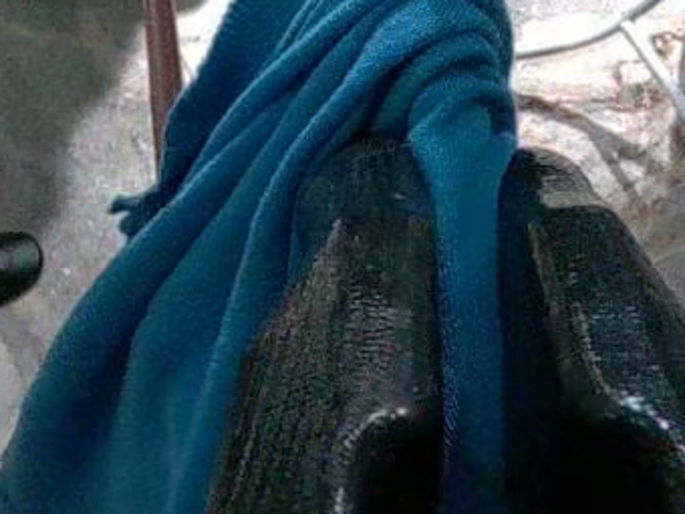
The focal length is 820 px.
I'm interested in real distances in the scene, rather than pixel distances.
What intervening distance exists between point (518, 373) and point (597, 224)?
0.049ft

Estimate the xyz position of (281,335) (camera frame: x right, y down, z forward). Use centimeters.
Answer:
(-0.5, 0.6, 6.5)

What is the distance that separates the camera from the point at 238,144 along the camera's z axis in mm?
104

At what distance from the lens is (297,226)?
0.087m

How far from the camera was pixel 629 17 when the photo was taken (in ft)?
3.050

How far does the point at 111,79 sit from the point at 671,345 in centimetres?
93.0

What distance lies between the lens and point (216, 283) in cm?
10.7

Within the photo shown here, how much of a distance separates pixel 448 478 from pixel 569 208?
2.6 cm

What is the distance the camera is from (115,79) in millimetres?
924

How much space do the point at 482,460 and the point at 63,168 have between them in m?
0.867

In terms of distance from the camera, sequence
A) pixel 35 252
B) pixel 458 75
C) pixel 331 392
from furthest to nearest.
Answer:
pixel 35 252 → pixel 458 75 → pixel 331 392

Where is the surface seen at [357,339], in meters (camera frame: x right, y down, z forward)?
(0.001, 0.006, 0.062)

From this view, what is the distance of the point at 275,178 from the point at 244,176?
0.035ft

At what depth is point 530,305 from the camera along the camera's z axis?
0.220 ft

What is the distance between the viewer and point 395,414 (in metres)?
0.059

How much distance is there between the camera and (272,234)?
0.095 metres

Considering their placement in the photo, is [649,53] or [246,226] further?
[649,53]

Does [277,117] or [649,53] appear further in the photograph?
[649,53]

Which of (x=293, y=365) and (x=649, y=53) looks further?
(x=649, y=53)

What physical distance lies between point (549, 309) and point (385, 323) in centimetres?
1.3

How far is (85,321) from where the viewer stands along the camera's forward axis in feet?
0.396

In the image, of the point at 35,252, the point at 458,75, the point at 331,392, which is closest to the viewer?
the point at 331,392

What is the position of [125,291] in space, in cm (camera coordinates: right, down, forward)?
(-3.0, 0.4, 11.7)
